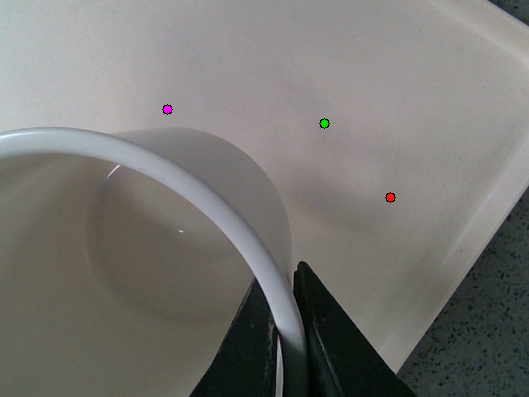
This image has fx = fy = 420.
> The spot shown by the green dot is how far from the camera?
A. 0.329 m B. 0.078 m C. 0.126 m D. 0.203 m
D
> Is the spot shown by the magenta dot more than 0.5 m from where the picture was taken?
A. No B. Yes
A
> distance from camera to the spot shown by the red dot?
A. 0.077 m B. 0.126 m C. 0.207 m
C
